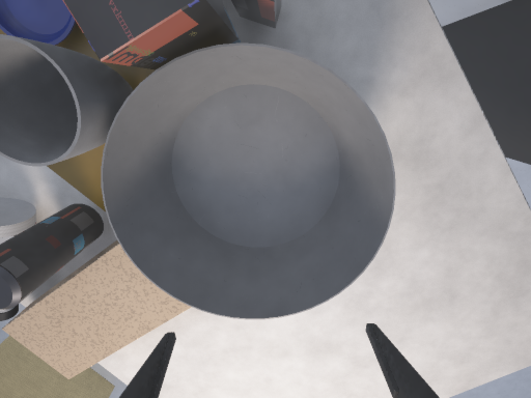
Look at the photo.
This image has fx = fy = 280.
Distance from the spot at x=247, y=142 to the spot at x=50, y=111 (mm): 193 mm
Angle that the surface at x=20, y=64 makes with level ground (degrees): 87°
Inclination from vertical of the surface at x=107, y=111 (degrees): 2°
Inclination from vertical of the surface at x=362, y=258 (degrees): 8°
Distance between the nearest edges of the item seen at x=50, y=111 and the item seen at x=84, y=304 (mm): 95 mm
